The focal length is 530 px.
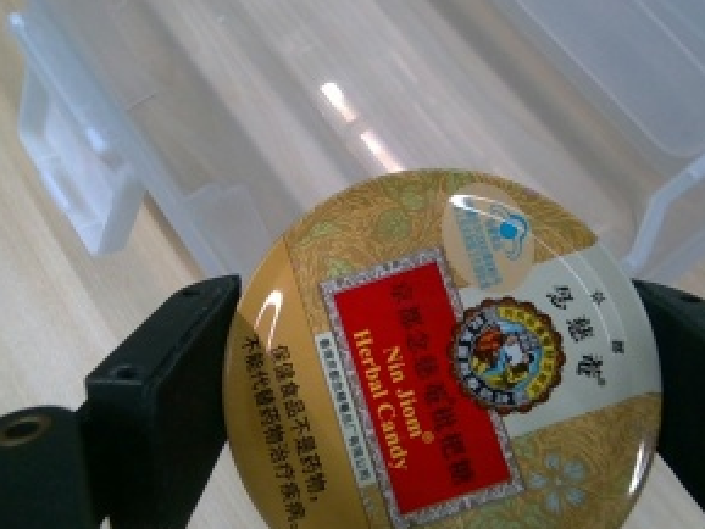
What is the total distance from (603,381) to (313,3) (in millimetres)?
285

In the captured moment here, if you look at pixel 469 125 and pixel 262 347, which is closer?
pixel 262 347

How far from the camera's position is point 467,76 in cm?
28.7

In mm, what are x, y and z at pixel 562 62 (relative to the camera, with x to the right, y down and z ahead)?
(117, -113, 289)

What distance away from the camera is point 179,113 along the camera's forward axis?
0.280 meters

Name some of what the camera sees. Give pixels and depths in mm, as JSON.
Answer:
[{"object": "round candy tin", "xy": [442, 369], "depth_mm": 78}]

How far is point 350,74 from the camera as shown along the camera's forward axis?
28.7 cm

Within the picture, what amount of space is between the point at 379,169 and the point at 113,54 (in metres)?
0.157

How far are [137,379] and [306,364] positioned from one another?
2.4 centimetres

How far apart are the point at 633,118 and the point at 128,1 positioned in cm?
28.5

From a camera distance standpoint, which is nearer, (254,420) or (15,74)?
(254,420)

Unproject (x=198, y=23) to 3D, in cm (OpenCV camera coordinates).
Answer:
(-8.4, -13.3, 29.7)

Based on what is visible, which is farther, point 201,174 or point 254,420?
point 201,174

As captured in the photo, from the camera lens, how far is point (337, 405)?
7.8 cm

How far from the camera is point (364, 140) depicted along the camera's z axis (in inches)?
10.83

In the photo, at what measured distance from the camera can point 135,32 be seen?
295 millimetres

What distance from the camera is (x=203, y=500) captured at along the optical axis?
0.733 ft

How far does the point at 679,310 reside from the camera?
7.9 cm
